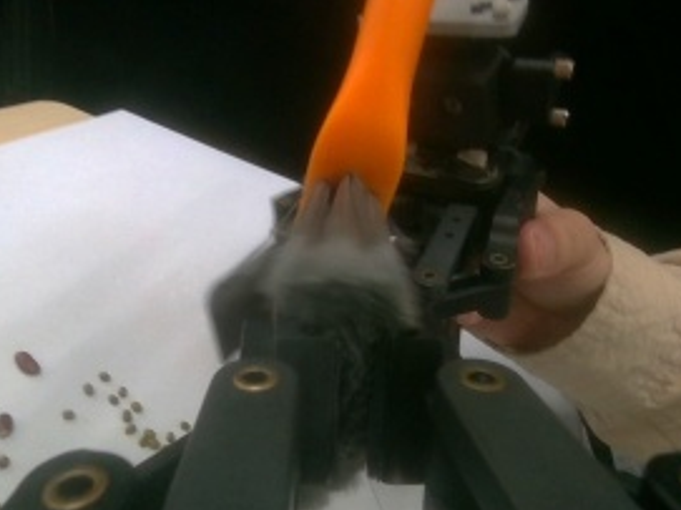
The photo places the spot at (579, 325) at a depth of 26.0 centimeters.
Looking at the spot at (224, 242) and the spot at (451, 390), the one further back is the spot at (224, 242).
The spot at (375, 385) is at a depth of 8.5 centimeters.
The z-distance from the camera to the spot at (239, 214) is 45.9 centimeters.
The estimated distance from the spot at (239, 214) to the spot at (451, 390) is 40.3 centimeters.
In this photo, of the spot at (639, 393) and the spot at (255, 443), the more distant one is the spot at (639, 393).
